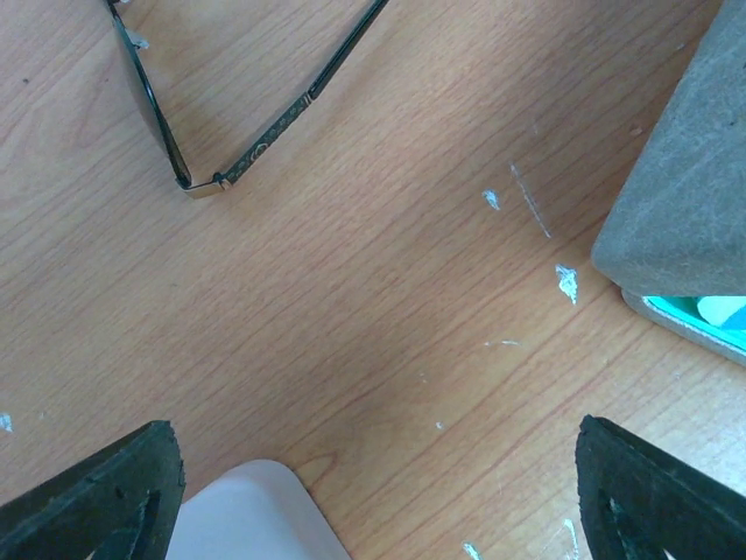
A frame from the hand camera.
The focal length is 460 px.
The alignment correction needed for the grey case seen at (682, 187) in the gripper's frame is 7 centimeters to the right and 5 centimeters up.
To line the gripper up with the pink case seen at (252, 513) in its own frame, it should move 3 centimeters to the left and 4 centimeters down.
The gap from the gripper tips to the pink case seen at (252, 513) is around 6 centimeters.
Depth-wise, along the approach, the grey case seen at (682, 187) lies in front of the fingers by 3 centimeters.
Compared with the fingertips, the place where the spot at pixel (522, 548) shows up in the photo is lower.
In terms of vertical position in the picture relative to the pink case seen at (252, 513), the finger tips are further up.
